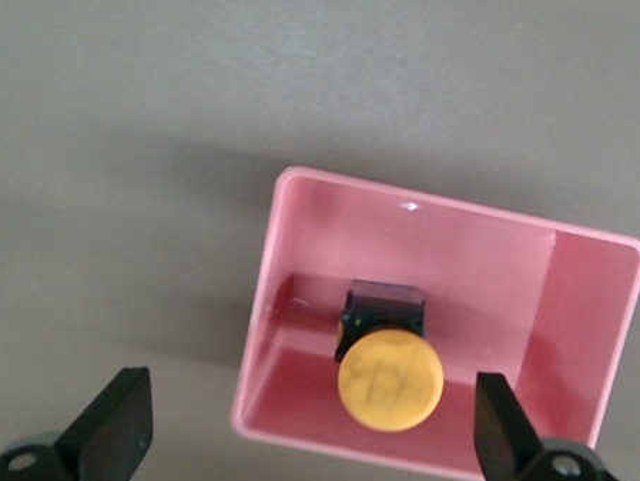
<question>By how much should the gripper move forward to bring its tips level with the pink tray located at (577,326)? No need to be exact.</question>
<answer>Around 8cm.</answer>
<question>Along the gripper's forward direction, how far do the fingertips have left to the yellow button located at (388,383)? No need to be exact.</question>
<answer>Around 4cm.</answer>
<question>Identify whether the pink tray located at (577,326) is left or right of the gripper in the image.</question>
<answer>Right.</answer>
